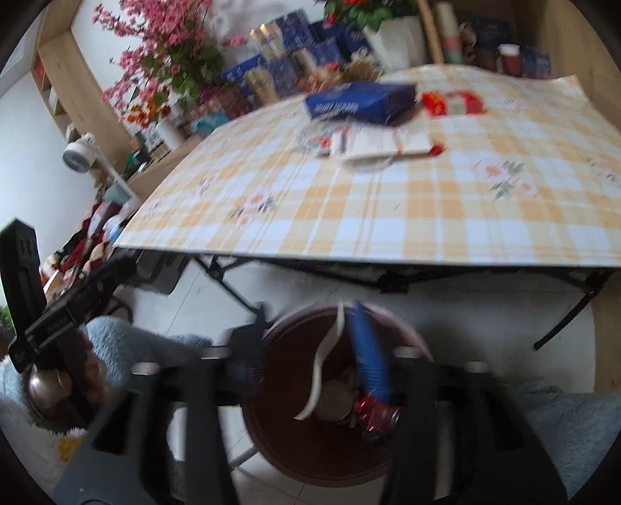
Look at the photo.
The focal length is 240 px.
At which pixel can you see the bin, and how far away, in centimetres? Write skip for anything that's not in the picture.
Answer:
272,427, 27.4 cm
